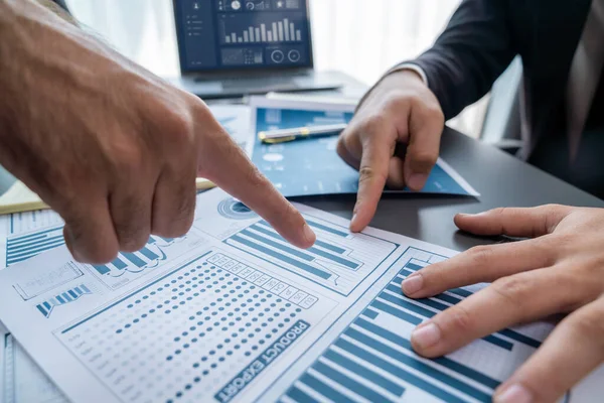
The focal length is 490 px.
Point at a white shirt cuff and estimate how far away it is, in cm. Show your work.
Position in the image: (411, 69)
Opposite edges: (391, 69), (427, 76)
Size in pixels = sqrt((427 - 391)^2 + (76 - 69)^2) = 37 px
Physical size: about 4.8 cm
Depth = focal length * physical size / size in pixels = 490 * 4.8 / 37 = 63.6 cm
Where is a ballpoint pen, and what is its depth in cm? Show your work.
Position in the image: (299, 133)
Opposite edges: (258, 137), (345, 127)
Size in pixels = sqrt((345 - 258)^2 + (137 - 127)^2) = 88 px
Physical size: about 11.3 cm
Depth = focal length * physical size / size in pixels = 490 * 11.3 / 88 = 62.9 cm
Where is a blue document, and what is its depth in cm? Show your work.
Position in the image: (321, 154)
Opposite edges: (251, 134), (476, 194)
Size in pixels = sqrt((476 - 251)^2 + (194 - 134)^2) = 233 px
Physical size: about 27.4 cm
Depth = focal length * physical size / size in pixels = 490 * 27.4 / 233 = 57.6 cm
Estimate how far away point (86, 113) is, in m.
0.304
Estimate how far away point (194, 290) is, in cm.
38.1
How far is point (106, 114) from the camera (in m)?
0.310
